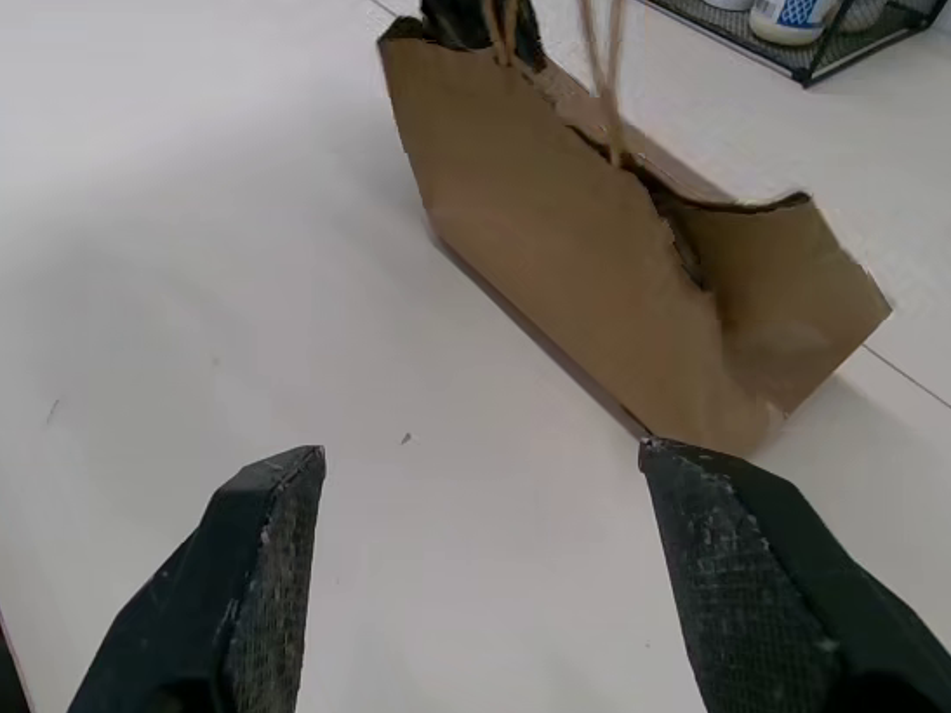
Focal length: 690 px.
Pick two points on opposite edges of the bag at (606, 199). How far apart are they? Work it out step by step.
Real size ≈ 21.4 cm
Opposite edges: (441, 19), (796, 406)
Size in the image = √((796 - 441)² + (406 - 19)²) = 525 px
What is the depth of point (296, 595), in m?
0.083
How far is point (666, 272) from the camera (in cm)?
22.9
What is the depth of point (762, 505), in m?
0.073
